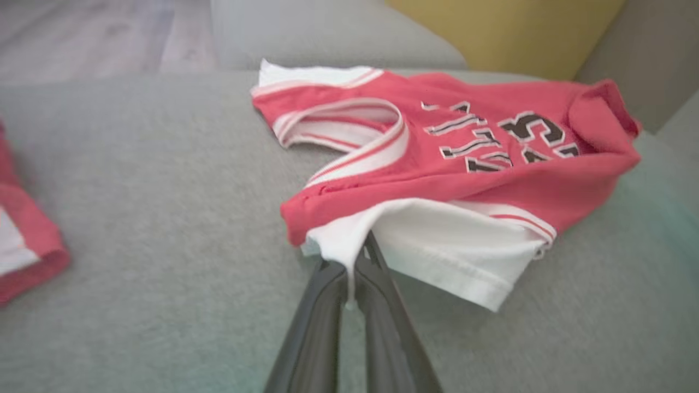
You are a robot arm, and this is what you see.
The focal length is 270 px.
more remote of point (183,27) and point (248,213): Point (183,27)
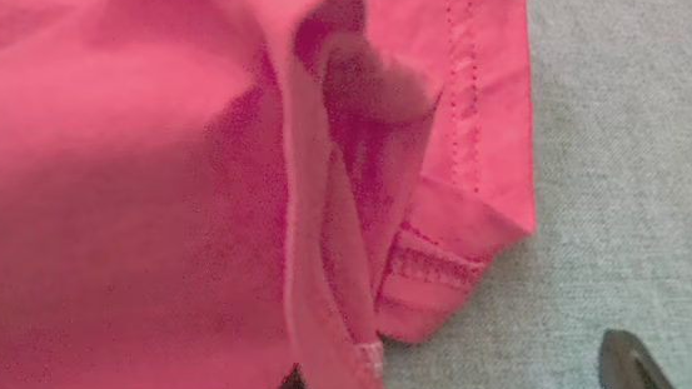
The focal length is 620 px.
more remote of point (539,277) and point (113,111): Point (539,277)
